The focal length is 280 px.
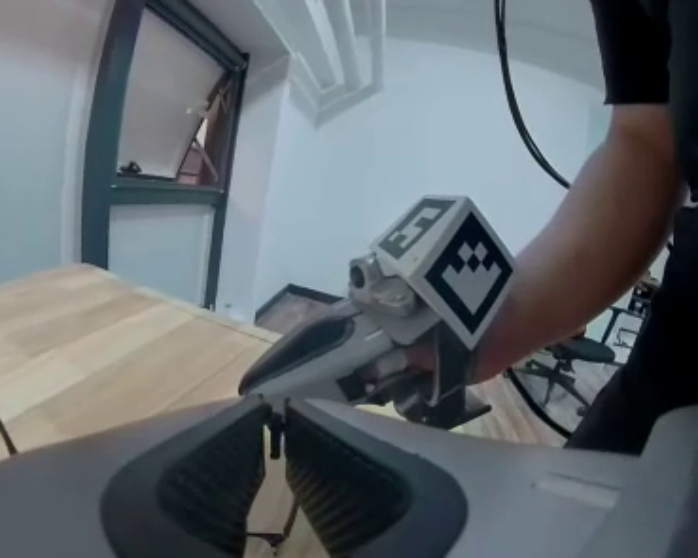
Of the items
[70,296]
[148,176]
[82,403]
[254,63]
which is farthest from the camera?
[254,63]

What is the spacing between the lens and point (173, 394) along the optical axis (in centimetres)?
25.7

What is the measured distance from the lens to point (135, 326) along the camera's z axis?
34.5cm

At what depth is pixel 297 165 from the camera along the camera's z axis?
2.167m

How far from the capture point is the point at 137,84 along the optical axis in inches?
33.31

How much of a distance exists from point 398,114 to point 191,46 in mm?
1768

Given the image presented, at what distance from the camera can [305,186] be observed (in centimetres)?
247.1

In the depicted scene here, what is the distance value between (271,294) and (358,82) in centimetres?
198.3

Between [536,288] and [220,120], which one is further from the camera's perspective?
[220,120]

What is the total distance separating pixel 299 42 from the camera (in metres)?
1.470

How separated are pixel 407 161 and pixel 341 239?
89.5 centimetres

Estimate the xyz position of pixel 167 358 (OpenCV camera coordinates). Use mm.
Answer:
(-226, 108, 309)

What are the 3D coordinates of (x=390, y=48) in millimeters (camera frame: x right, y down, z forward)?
(484, -2030, 2161)

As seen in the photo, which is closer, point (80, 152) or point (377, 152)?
point (80, 152)

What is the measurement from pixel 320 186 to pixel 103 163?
195.0 cm

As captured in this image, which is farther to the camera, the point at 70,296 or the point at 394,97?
the point at 394,97

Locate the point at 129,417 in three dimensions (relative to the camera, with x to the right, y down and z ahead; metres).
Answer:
(-0.200, 0.140, 0.206)

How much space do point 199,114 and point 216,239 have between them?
0.807 m

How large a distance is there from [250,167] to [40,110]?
1.184 m

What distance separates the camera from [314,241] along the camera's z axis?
8.594ft

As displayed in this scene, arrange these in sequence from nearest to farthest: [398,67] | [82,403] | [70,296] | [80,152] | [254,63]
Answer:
[82,403] < [70,296] < [80,152] < [254,63] < [398,67]

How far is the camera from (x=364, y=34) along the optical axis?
177.5 cm

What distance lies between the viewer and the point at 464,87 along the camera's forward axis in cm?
221.4
